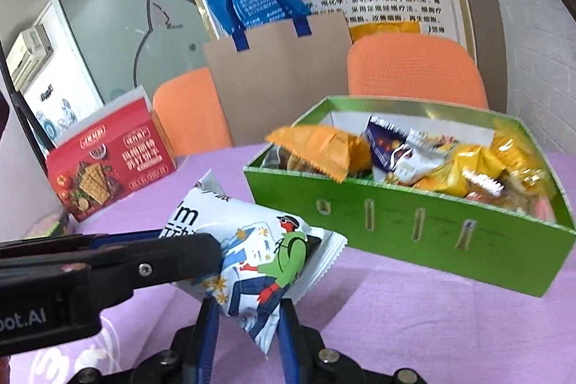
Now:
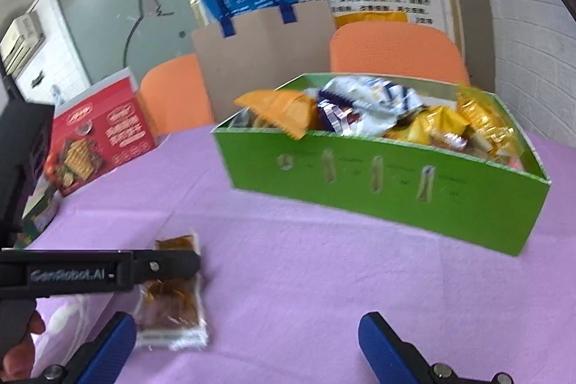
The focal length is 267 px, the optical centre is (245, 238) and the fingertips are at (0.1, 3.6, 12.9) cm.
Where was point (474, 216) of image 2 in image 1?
[506, 264]
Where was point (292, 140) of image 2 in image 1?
[332, 184]
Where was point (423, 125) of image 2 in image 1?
[462, 168]
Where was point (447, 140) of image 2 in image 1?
[484, 184]
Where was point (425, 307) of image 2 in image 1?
[458, 356]
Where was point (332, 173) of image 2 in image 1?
[371, 222]
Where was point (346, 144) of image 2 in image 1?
[388, 194]
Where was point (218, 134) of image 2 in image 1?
[250, 173]
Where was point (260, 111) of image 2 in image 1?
[296, 151]
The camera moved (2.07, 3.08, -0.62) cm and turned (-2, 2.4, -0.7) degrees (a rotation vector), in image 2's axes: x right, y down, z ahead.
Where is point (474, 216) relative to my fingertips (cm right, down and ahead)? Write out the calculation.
Same point in image 1: (506, 264)
Lens distortion: too large to triangulate
Depth ≈ 13.0 cm
Right of the camera ≈ 15.5 cm
Down from the camera ≈ -1.5 cm
Offset = (right, down, depth) - fingertips = (15.5, -1.5, 13.0) - (0.1, 3.6, 12.9) = (15.4, -5.1, 0.1) cm
Would the fingertips close on that exact spot? no
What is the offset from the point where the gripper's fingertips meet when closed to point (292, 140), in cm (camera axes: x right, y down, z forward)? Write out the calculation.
Same point in image 1: (332, 184)
Lens distortion: too large to triangulate
Depth ≈ 18.6 cm
Right of the camera ≈ 3.5 cm
Down from the camera ≈ -7.3 cm
Offset = (right, down, depth) - fingertips = (3.5, -7.3, 18.6) - (0.1, 3.6, 12.9) = (3.4, -10.9, 5.7) cm
Would the fingertips close on that exact spot? no
